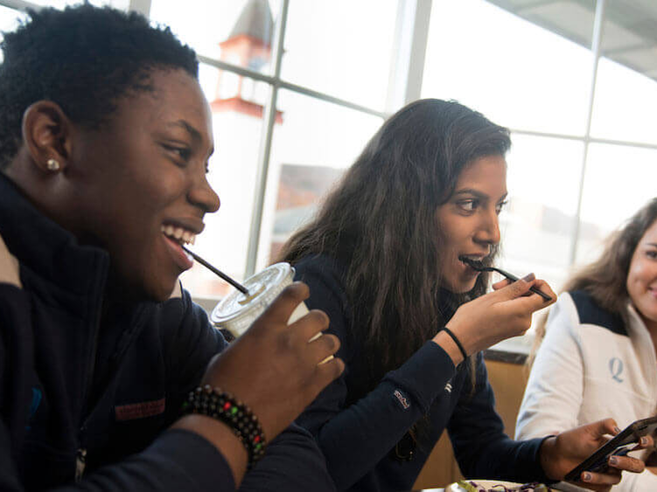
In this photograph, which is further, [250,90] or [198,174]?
[250,90]

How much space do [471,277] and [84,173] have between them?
43.1 inches

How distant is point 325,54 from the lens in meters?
2.76

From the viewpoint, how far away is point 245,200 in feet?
8.35

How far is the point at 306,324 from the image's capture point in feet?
2.59

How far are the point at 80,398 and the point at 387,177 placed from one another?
0.99 m

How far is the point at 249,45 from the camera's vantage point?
2503 millimetres

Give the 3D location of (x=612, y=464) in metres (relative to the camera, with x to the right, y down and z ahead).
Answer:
(0.57, 0.44, 1.17)

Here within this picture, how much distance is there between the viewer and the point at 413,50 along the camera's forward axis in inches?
116

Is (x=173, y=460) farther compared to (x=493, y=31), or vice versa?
(x=493, y=31)

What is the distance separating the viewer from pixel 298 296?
0.77 meters

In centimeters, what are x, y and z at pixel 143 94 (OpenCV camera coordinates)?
(-25, -21, 84)

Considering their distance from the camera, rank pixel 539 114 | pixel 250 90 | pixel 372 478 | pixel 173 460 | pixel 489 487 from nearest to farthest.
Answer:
pixel 173 460 → pixel 489 487 → pixel 372 478 → pixel 250 90 → pixel 539 114

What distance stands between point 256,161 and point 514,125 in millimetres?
1469

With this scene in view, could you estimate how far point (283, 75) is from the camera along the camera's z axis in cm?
262

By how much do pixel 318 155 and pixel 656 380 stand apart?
1666mm

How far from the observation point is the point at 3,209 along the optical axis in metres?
0.78

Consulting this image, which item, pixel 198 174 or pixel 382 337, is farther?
pixel 382 337

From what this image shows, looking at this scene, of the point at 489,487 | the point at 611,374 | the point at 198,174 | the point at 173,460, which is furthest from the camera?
the point at 611,374

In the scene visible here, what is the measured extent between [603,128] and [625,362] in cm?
157

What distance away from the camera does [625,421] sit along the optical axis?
77.4 inches

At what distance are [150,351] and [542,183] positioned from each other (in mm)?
2632

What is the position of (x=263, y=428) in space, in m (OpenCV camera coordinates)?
(-0.07, 0.21, 0.71)
